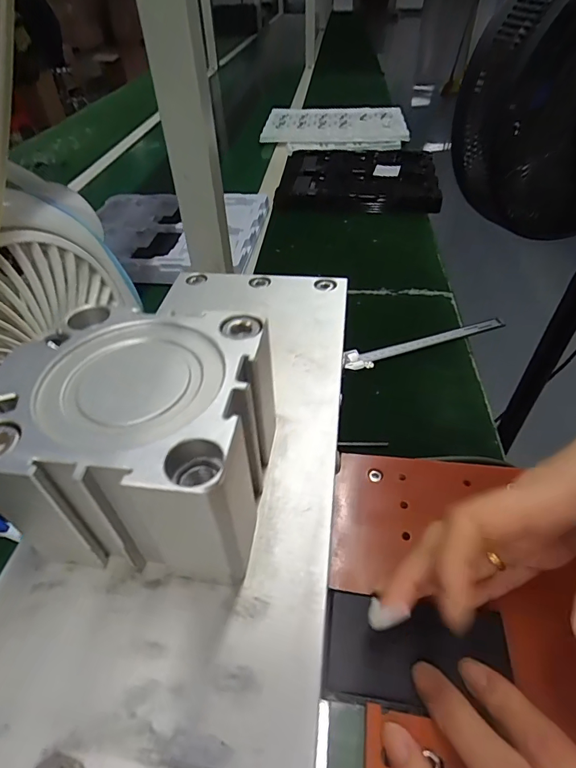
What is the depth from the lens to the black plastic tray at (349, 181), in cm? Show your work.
Opposite edges: (275, 193), (441, 191)
Actual size parallel to the image plane ≈ 36.5 cm
Size in the image = √((441 - 275)² + (193 - 191)²) = 166 px
Focal length ≈ 430 px
Distance from the camera = focal length · actual size / size in the image = 430 · 36.5 / 166 = 94.5 cm
